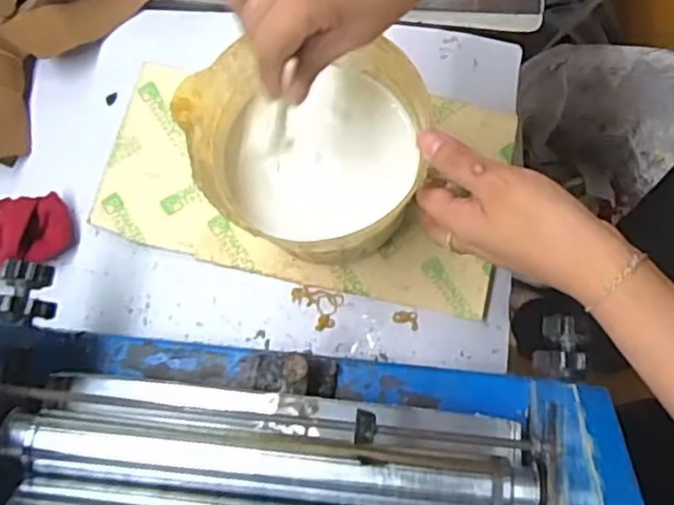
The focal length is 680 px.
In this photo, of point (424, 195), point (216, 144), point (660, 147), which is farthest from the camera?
point (660, 147)

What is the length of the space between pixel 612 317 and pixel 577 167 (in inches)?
37.12

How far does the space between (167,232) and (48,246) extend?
0.282ft

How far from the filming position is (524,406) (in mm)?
493

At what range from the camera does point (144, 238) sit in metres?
0.556

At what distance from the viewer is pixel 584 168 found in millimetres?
1192

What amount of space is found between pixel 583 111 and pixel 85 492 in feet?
3.403

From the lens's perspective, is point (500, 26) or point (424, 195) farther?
point (500, 26)

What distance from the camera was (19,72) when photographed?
1.880ft

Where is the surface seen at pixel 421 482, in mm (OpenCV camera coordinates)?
(51, 129, 412)

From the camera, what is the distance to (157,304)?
1.815 feet

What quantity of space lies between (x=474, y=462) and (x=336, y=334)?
159 millimetres

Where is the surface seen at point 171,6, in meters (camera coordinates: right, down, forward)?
(-0.147, -0.222, 0.602)

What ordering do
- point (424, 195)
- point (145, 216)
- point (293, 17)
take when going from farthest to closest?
point (145, 216)
point (424, 195)
point (293, 17)

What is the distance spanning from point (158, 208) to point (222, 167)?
0.431 ft

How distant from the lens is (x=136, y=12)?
59.7cm

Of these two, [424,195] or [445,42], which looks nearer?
[424,195]

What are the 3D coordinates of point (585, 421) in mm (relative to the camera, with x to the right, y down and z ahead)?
(128, 84, 352)

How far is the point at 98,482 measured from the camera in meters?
0.431

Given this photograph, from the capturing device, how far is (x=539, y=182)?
34.2cm

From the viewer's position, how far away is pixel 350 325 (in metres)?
0.540

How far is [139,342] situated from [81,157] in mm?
168

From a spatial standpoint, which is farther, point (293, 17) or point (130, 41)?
point (130, 41)
